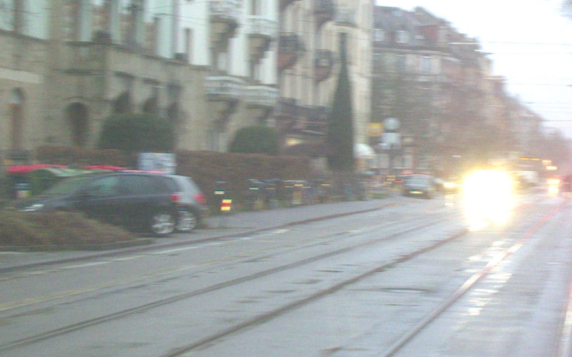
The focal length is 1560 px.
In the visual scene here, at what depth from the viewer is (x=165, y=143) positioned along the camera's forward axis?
45.8 meters

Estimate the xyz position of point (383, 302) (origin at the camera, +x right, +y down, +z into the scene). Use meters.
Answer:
(1.14, 1.43, 18.21)

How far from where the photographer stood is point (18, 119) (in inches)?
1853

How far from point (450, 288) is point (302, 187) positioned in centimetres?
3857

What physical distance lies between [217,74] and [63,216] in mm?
40541

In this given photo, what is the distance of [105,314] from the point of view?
52.9ft

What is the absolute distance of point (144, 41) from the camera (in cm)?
5646

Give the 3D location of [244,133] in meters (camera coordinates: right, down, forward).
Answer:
(-1.62, -1.76, 61.85)

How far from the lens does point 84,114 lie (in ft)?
168

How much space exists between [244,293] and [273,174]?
116 ft

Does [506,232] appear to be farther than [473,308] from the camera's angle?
Yes

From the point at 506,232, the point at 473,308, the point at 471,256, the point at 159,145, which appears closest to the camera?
the point at 473,308

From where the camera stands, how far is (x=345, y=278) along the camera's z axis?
2179 cm

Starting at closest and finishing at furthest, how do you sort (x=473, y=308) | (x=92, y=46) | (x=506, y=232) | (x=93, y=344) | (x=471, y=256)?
(x=93, y=344) < (x=473, y=308) < (x=471, y=256) < (x=506, y=232) < (x=92, y=46)

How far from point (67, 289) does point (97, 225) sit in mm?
10086

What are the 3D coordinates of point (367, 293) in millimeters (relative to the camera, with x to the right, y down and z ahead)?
(1012, 1415, 19340)

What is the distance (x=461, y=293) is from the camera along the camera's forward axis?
1991 cm

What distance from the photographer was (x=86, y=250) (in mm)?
27564

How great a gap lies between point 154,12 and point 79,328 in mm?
45581

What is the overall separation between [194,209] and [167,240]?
597 centimetres

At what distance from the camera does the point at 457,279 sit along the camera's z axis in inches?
877

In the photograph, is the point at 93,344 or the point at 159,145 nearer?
the point at 93,344

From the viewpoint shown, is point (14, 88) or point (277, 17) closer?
point (14, 88)
